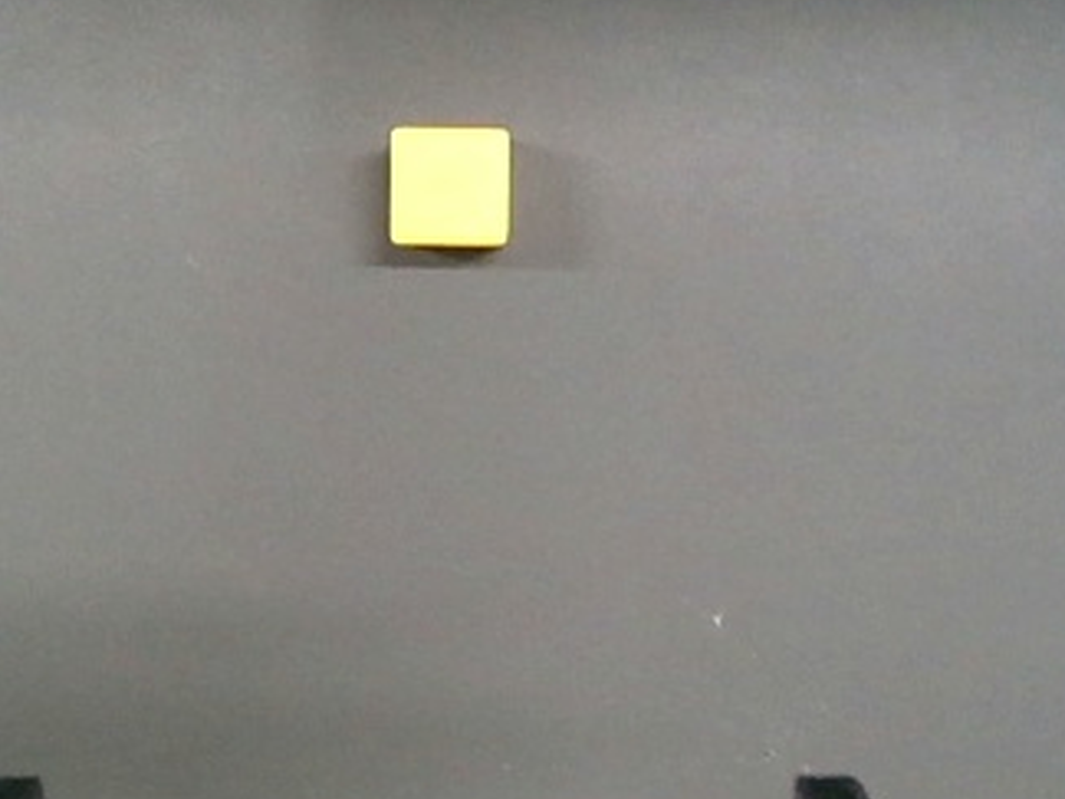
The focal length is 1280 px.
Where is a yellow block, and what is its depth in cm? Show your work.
Pixel: (451, 172)
Opposite edges: (450, 126), (450, 248)
Span in the image = 248 - 126 = 122 px
True span ~ 5.3 cm
Distance = focal length * true span / span in the image = 1280 * 5.3 / 122 = 55.6 cm
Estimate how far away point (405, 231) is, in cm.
54.6
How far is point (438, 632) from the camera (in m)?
0.61
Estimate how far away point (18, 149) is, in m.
0.60
